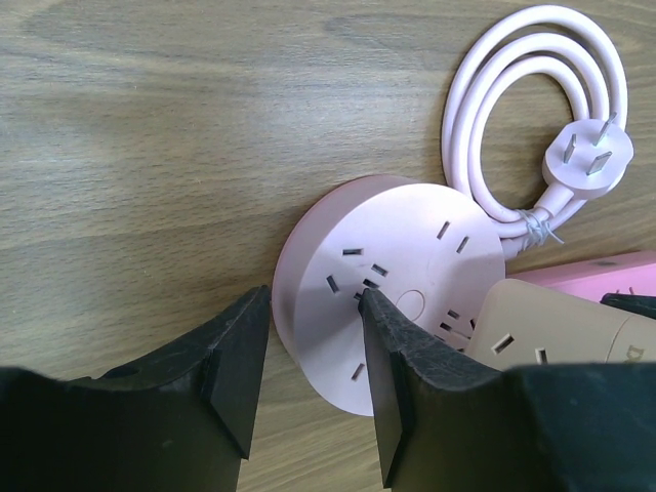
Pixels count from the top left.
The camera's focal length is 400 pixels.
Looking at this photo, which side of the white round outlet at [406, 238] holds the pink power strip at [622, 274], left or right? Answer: right
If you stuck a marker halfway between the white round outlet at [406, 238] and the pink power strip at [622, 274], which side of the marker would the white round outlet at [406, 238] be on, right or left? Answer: left
